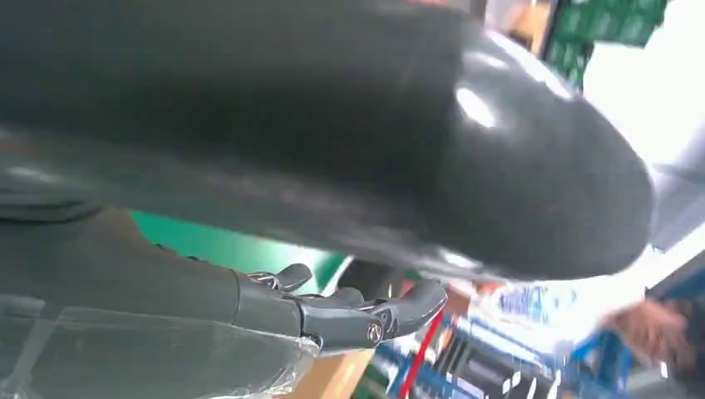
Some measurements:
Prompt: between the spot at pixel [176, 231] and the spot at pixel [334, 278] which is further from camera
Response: the spot at pixel [334, 278]

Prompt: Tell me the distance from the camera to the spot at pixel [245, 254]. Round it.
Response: 54 cm

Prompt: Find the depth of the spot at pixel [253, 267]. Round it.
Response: 57 cm

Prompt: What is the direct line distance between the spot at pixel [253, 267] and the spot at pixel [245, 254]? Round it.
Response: 4 cm

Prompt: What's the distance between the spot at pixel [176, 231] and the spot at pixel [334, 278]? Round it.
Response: 50 cm

